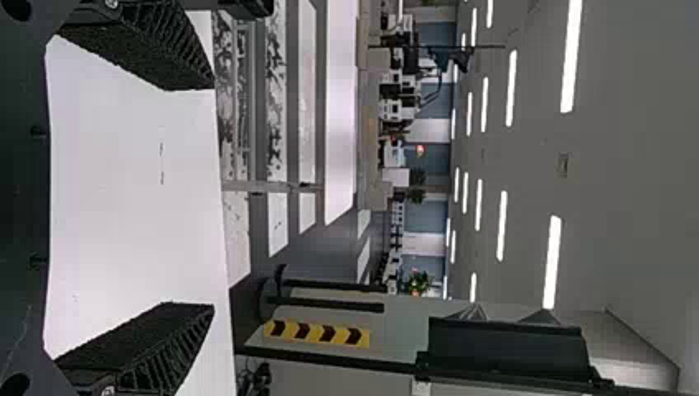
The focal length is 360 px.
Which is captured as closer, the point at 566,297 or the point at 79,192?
the point at 79,192

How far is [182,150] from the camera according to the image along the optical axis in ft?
1.63

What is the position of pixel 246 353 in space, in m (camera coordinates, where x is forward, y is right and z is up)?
(1.844, -0.535, -0.817)

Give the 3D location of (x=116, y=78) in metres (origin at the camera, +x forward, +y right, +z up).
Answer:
(0.384, -0.253, 0.128)

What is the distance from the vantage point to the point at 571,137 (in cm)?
380.5

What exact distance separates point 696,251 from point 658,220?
365mm

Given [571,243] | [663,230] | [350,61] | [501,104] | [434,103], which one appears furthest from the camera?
[434,103]

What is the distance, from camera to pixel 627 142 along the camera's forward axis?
2.78 m

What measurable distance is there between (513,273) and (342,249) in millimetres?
2730

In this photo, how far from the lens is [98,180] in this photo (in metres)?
0.36

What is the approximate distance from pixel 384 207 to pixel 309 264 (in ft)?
11.14

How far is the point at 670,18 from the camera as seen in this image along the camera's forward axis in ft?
7.87

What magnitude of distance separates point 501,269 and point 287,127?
502.3 cm

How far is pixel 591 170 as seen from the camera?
131.65 inches

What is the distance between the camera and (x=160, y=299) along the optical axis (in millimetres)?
465

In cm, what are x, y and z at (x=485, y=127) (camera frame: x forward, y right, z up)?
(825.7, 314.4, 158.7)

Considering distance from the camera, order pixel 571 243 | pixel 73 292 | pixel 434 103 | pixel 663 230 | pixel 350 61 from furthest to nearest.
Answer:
pixel 434 103
pixel 571 243
pixel 663 230
pixel 350 61
pixel 73 292

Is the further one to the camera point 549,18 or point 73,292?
point 549,18

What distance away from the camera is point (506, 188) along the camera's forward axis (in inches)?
248.32

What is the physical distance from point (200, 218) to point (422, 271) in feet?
38.33

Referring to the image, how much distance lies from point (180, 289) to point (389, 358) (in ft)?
7.42

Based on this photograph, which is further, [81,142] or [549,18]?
[549,18]

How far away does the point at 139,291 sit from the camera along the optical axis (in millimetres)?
428
